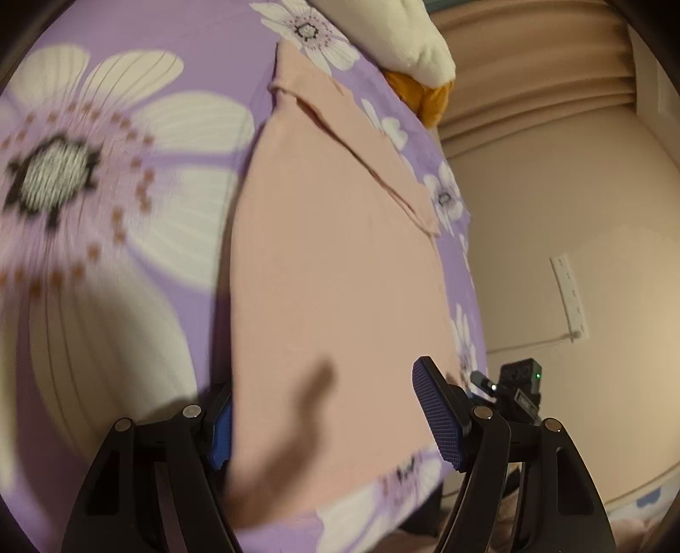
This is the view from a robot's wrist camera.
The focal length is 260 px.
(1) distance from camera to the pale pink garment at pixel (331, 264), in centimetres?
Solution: 18.5 cm
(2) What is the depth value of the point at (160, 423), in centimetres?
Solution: 6.5 cm
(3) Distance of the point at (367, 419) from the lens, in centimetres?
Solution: 16.8 cm
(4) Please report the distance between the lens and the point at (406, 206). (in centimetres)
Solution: 38.3 cm
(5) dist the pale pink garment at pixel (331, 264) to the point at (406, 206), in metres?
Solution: 0.253 m
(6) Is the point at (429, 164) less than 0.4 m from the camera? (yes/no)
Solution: no
